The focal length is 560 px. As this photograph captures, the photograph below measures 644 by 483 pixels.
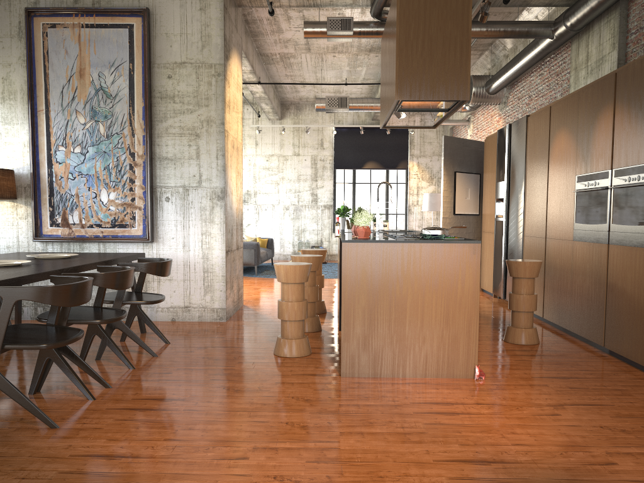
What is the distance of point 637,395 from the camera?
4615 mm

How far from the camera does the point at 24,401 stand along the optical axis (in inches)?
149

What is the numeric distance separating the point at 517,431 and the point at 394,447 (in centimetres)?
93

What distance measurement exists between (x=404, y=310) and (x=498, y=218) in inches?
212

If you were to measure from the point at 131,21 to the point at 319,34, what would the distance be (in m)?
2.78

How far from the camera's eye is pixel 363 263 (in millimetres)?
5029

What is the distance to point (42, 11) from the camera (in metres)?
7.38

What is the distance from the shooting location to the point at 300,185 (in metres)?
18.7

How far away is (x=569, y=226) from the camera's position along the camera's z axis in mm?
6959

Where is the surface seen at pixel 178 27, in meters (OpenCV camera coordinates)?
(-1.93, -3.10, 7.47)

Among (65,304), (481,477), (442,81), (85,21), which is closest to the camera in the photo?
(481,477)

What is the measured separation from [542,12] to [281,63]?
633 centimetres

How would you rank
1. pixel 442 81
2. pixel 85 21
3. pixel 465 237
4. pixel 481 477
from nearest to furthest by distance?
1. pixel 481 477
2. pixel 442 81
3. pixel 85 21
4. pixel 465 237

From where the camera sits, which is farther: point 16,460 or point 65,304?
point 65,304

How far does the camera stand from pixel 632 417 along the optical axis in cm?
412

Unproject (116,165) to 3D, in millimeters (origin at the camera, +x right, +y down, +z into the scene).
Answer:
(-2798, -1274, 7572)

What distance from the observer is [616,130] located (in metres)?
5.82

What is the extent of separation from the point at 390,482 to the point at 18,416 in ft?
9.07

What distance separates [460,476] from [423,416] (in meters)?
0.95

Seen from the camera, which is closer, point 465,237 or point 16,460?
point 16,460

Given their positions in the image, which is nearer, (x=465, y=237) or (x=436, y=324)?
(x=436, y=324)

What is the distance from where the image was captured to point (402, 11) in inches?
194

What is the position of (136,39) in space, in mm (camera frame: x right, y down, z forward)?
(-2471, -2929, 7438)
